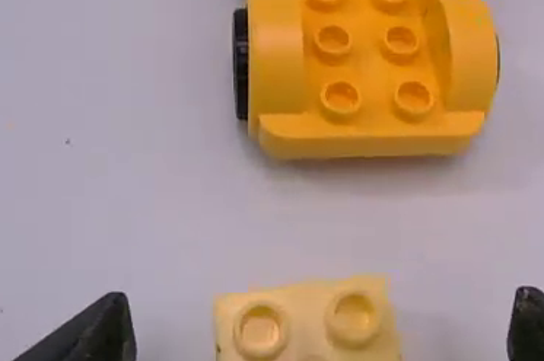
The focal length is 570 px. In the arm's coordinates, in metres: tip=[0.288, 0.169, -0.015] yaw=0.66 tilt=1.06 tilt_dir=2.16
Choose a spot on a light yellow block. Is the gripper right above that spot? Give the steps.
Light yellow block: at (309, 360)
Where the gripper would land: (320, 328)
Offset right in the picture: about -0.001 m
Offset up in the picture: about -0.005 m
Picture right, in the arm's axes = (cos(yaw), sin(yaw)) = (cos(0.66), sin(0.66)) = (0.790, 0.613)
Picture up, in the arm's axes = (-sin(yaw), cos(yaw)) = (-0.613, 0.790)
Move = offset right * picture right + offset up * picture up = -0.001 * (0.790, 0.613) + (-0.005) * (-0.613, 0.790) = (0.002, -0.005) m
Goal = tip + move = (0.288, 0.169) + (0.002, -0.005) = (0.290, 0.164) m
Distance to move = sqrt(0.002^2 + (-0.005)^2) = 0.005 m
Lined up (within 0.02 m)? 0.005 < 0.02, so yes
